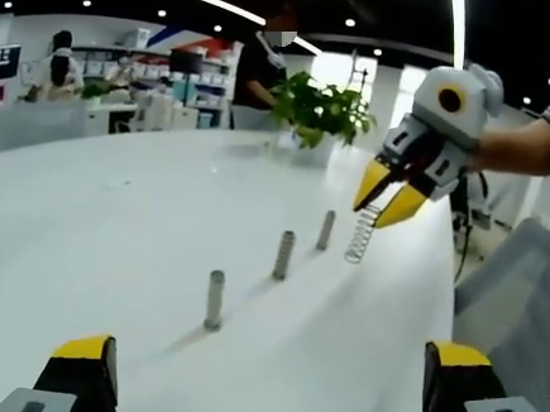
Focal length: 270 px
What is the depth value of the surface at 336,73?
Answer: Roughly 4.92 metres.
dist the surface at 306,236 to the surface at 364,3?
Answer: Roughly 4.24 metres.
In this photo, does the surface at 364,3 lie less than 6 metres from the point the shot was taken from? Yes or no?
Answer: Yes.
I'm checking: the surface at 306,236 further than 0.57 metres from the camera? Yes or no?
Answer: No.
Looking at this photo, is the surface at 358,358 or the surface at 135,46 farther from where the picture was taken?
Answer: The surface at 135,46.
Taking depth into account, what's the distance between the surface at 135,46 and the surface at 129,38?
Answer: Roughly 0.23 metres.
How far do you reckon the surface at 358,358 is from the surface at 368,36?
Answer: Roughly 5.10 metres.
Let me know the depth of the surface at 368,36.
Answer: Roughly 3.87 metres.
